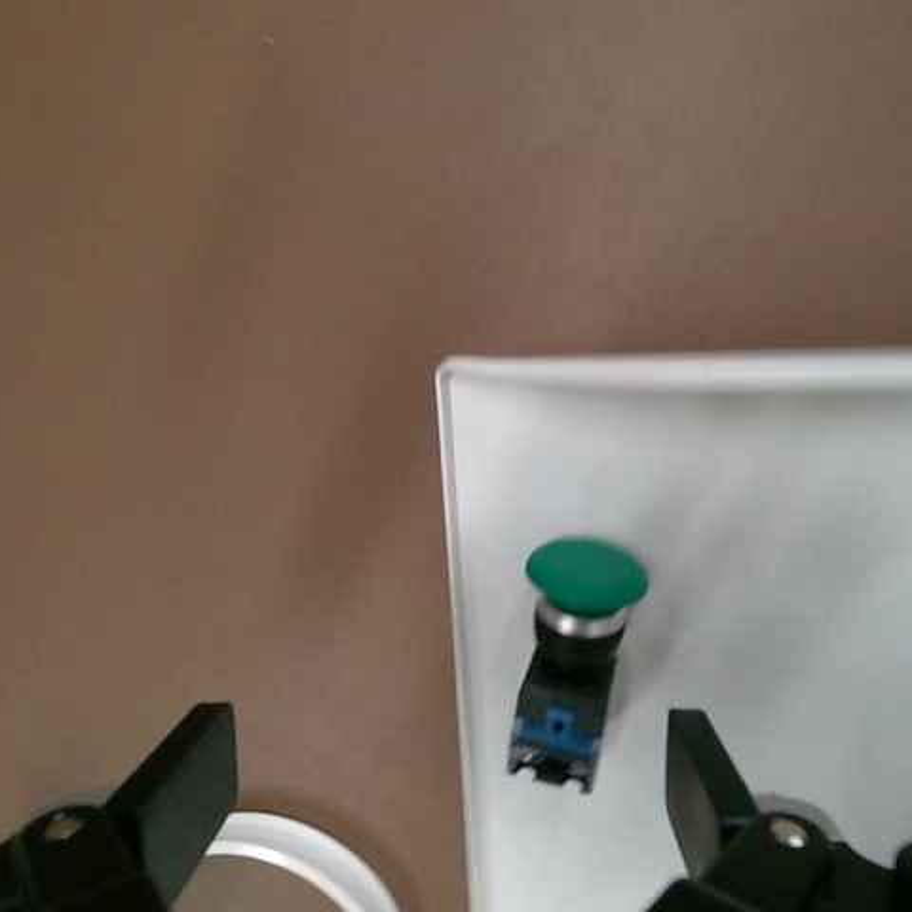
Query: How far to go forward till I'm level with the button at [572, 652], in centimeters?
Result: 11.0 cm ahead.
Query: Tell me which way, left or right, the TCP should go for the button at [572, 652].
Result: Going by the photo, right.
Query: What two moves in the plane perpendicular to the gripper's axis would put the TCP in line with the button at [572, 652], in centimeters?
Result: The gripper should go 3.7 cm right and 2.6 cm down.
